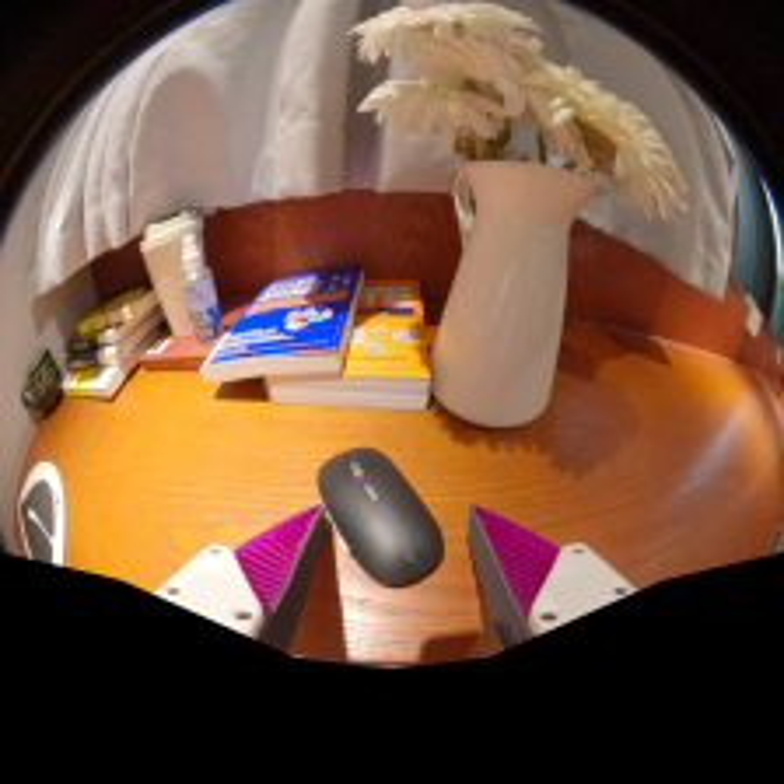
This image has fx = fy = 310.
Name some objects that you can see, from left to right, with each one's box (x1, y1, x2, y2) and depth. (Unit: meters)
1. red book: [140, 336, 214, 371], 0.316 m
2. white paper cup: [140, 210, 203, 336], 0.239 m
3. clear spray bottle: [182, 234, 220, 343], 0.273 m
4. blue book: [200, 262, 364, 382], 0.287 m
5. yellow book: [266, 280, 430, 410], 0.289 m
6. black computer mouse: [318, 448, 444, 588], 0.177 m
7. white pitcher vase: [430, 161, 609, 427], 0.220 m

